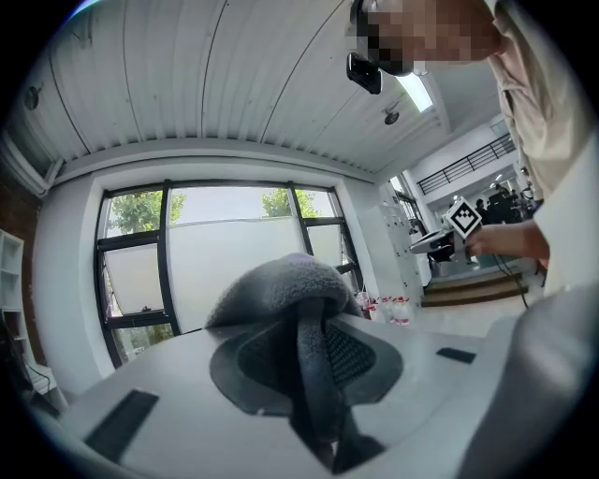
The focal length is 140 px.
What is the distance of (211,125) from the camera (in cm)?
113.0

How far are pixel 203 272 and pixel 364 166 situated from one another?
3331mm

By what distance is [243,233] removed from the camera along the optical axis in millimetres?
1651

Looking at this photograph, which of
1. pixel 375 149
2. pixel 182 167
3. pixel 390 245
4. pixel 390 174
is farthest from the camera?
pixel 390 174

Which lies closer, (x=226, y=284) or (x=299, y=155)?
(x=226, y=284)

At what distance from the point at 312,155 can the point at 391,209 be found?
1.57 meters

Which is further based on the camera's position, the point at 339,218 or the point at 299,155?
the point at 339,218

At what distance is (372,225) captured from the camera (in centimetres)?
203.2

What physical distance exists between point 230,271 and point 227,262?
110 millimetres

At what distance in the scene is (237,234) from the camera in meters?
1.61

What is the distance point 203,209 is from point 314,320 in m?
1.88

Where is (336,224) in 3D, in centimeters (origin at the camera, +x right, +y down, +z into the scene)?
(61.9, -27.8, 242.1)

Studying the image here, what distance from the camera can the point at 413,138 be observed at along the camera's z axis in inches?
72.44

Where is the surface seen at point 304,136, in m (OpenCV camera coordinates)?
(0.046, -1.405, 1.648)

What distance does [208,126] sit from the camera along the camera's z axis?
3.677 ft

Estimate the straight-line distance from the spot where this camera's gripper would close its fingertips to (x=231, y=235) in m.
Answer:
1.69

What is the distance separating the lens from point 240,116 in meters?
1.15

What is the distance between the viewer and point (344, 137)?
1785 mm

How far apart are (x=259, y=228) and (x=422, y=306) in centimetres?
295.2

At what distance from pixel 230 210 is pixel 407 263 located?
8.785 feet

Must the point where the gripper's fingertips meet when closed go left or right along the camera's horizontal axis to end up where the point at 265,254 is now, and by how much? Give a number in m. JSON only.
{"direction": "left", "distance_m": 0.456}

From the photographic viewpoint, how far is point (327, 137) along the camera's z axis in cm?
174.7

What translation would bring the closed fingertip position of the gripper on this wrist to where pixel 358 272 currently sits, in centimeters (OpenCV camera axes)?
(100.4, 52.6, 222.4)

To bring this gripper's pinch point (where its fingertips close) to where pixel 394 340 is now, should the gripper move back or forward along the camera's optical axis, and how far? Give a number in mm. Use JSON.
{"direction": "back", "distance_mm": 53}

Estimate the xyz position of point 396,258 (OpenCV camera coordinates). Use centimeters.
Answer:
(133.7, 26.6, 175.1)

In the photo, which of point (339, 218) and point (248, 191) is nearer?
point (248, 191)

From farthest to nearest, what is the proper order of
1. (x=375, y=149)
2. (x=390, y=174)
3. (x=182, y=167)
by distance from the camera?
(x=390, y=174) > (x=375, y=149) > (x=182, y=167)
